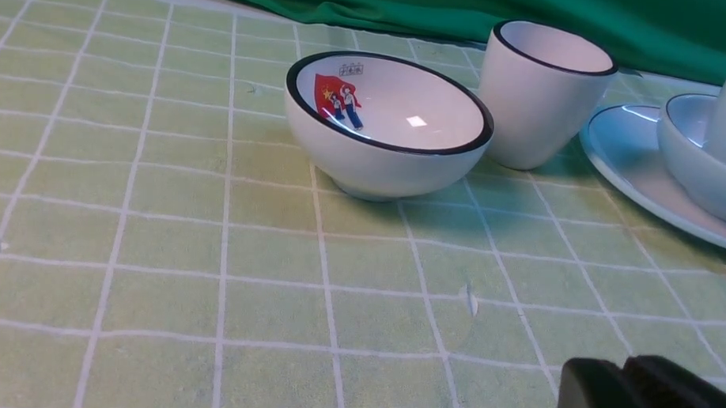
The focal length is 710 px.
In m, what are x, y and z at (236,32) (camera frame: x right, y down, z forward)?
(-0.094, -0.128, 0.538)

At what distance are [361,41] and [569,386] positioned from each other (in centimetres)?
49.1

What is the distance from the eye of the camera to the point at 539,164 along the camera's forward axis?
45.7cm

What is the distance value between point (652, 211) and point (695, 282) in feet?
0.153

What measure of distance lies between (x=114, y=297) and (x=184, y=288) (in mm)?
29

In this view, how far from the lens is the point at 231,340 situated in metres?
0.282

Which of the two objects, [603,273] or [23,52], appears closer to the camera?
[603,273]

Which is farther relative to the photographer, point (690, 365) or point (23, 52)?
point (23, 52)

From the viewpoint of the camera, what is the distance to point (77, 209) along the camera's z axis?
32.8 centimetres

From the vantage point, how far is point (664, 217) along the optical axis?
0.413m

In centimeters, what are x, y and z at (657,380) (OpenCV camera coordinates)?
(4.3, 2.6, 10.5)

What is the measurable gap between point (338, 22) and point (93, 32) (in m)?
0.196

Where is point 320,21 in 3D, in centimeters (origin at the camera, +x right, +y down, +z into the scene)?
(-3.5, -14.9, 58.8)

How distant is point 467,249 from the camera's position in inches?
14.62

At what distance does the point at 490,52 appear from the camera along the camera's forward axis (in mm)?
429

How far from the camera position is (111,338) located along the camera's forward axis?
0.270 meters

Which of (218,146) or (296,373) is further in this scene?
(218,146)

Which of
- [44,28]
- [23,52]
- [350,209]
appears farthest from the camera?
[44,28]

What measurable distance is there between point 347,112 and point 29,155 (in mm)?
175

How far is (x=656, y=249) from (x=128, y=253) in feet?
0.950

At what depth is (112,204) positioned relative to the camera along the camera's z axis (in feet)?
1.100

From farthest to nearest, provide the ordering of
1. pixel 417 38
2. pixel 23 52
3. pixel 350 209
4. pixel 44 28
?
pixel 417 38
pixel 44 28
pixel 23 52
pixel 350 209

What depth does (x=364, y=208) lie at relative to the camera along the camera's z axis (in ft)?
1.249
